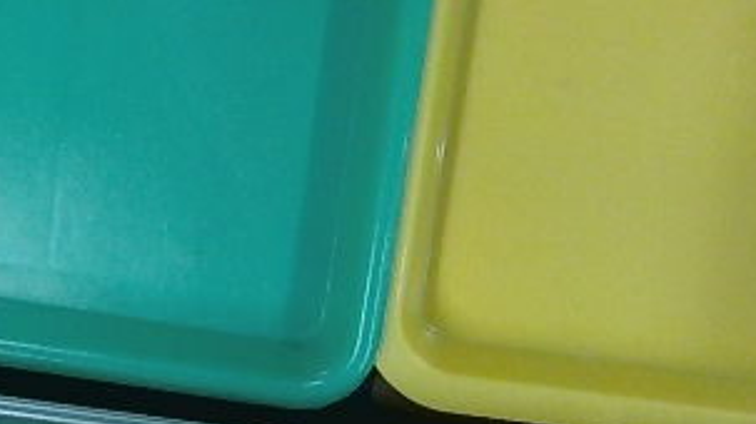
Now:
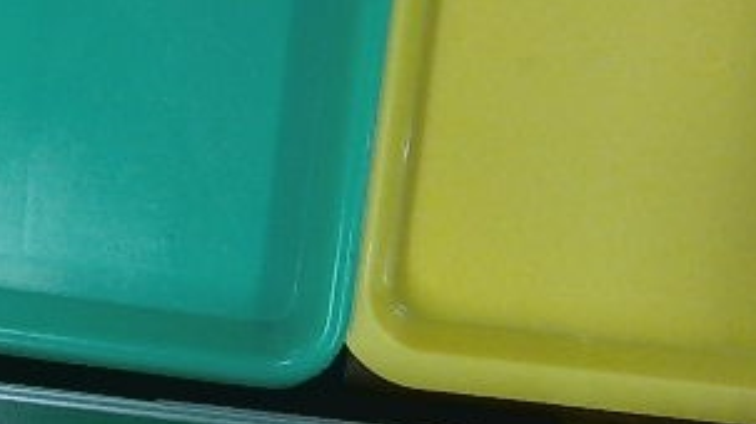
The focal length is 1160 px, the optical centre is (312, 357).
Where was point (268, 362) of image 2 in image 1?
[295, 383]
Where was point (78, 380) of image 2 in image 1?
[101, 396]
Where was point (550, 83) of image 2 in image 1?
[585, 104]
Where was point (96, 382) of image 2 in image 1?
[119, 399]
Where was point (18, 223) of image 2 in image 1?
[43, 235]
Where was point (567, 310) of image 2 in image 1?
[598, 334]
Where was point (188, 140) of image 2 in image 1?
[217, 155]
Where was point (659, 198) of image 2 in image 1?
[694, 222]
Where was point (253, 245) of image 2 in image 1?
[281, 262]
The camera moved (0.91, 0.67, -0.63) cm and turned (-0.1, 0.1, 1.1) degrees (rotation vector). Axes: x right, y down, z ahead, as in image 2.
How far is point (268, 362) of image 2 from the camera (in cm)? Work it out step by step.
Match in image 1: (295, 383)
Lens distortion: small
With the camera's turn undone = (295, 383) rotated by (0.1, -0.1, -1.1) degrees = (293, 381)
Parallax in x = 293 - 268 = 25 px
Pixels from centre = 293 - 312 = -19 px
Depth = (focal length × move right - pixels from centre × move ahead) / parallax = (1160 × 0.91 - (-19) × (-0.63)) / 25 = (1055.6 - 11.97) / 25 = 1043.63 / 25 = 41.7 cm
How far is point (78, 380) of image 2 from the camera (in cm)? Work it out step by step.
Match in image 1: (101, 396)
Lens distortion: small
With the camera's turn undone = (101, 396) rotated by (0.1, -0.1, -1.1) degrees = (100, 398)
Parallax in x = 100 - 78 = 22 px
Pixels from centre = 100 - 312 = -212 px
Depth = (focal length × move right - pixels from centre × move ahead) / parallax = (1160 × 0.91 - (-212) × (-0.63)) / 22 = (1055.6 - 133.56) / 22 = 922.04 / 22 = 41.9 cm
